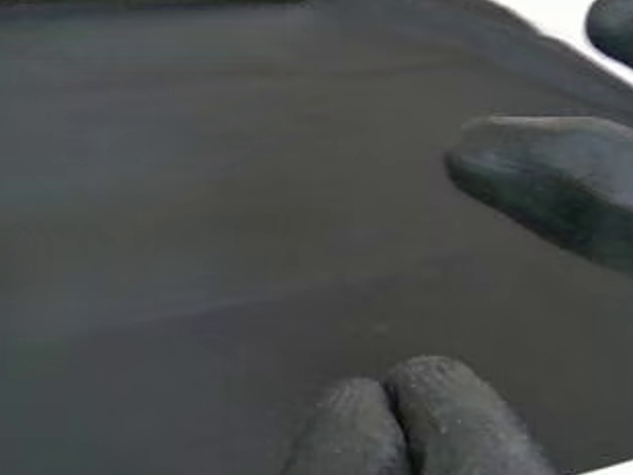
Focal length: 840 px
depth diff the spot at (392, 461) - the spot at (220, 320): -29.3 cm
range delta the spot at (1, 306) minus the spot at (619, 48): 13.6 cm
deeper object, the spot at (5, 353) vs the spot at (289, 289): the spot at (289, 289)
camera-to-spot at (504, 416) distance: 8.1 cm
